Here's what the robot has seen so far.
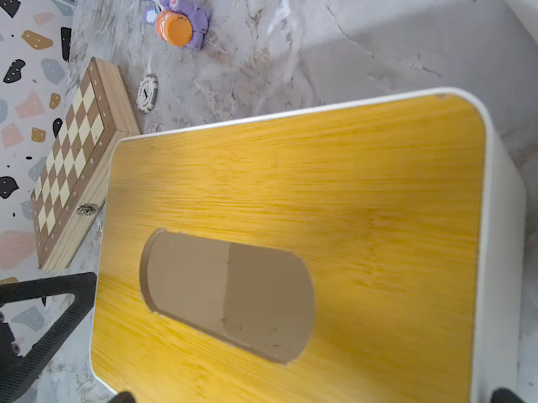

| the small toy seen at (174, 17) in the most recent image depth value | 0.321 meters |
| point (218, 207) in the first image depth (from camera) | 0.143 meters |
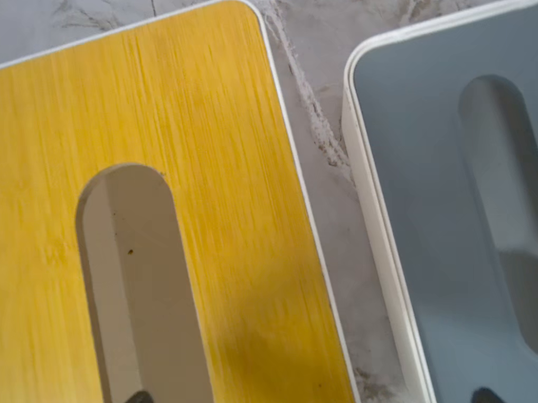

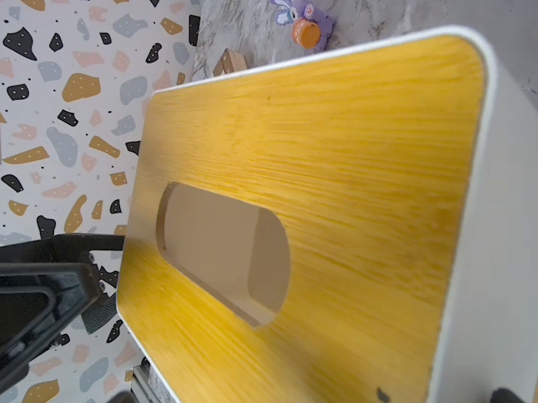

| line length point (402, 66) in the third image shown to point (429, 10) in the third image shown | 0.266 meters |
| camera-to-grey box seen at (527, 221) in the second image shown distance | 0.139 meters |
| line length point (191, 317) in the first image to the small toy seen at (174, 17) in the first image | 0.263 meters |
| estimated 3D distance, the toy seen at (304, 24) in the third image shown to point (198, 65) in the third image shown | 0.350 meters |
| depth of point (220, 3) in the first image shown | 0.335 meters |
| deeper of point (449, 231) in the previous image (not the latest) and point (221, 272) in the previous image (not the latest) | point (449, 231) in the previous image (not the latest) |
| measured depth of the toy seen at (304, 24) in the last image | 0.368 meters |
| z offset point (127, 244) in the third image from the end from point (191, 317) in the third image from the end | 0.044 meters |
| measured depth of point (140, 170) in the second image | 0.132 meters |
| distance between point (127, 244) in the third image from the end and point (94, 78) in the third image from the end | 0.324 meters |
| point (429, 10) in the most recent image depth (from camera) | 0.289 meters |
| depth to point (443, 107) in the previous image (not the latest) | 0.153 meters |
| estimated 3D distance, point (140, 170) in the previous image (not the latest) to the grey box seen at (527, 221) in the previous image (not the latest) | 0.156 meters |
